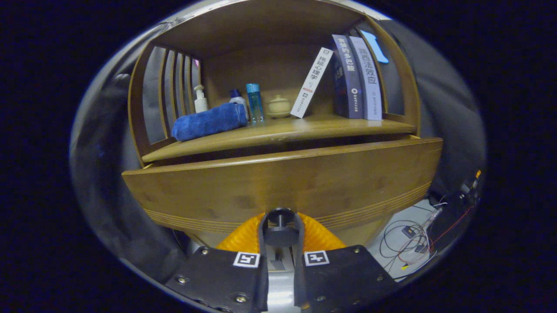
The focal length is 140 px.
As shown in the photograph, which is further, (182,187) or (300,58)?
(300,58)

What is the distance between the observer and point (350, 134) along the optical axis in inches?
6.73

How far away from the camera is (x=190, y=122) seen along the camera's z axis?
0.235m

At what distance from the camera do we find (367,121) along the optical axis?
21.9 cm

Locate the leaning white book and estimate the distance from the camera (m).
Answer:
[311, 82], 0.290 m

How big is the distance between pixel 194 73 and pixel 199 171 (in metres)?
0.505

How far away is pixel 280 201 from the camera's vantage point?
0.426 ft

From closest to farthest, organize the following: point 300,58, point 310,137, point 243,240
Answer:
point 243,240 < point 310,137 < point 300,58

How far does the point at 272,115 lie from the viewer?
39.6cm

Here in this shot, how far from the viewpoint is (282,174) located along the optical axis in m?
0.120

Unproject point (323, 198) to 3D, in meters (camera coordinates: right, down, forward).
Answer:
(0.040, 0.041, 0.131)

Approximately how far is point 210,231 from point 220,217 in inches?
1.41

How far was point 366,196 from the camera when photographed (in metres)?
0.135

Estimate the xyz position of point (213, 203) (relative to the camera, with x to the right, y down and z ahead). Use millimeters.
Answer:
(-72, 49, 131)

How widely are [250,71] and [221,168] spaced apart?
482mm

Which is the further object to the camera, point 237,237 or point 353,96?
point 353,96

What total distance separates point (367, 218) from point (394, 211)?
0.159 ft

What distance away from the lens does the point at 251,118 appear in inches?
16.55

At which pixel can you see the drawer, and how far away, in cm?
[283, 182], 12.3 cm
